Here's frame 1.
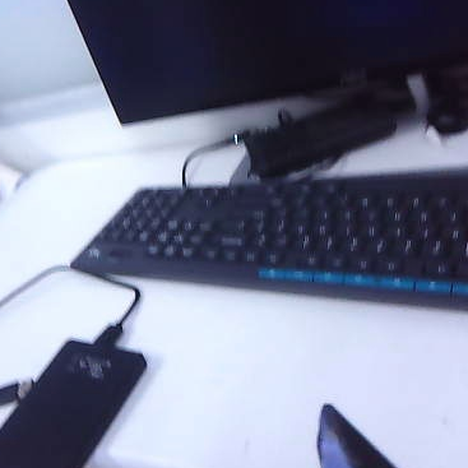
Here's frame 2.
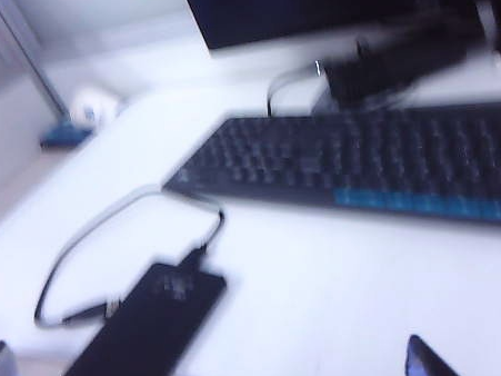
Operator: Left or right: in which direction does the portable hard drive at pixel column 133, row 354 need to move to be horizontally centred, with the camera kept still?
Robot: Right.
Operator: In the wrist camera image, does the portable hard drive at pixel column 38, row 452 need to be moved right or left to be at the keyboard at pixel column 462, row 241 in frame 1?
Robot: Right.
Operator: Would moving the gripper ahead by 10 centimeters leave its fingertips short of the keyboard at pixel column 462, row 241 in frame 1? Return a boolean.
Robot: True
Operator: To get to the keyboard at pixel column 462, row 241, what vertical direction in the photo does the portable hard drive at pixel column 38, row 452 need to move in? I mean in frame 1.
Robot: Up.
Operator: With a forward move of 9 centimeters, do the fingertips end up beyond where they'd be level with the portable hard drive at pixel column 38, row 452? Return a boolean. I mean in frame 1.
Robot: False
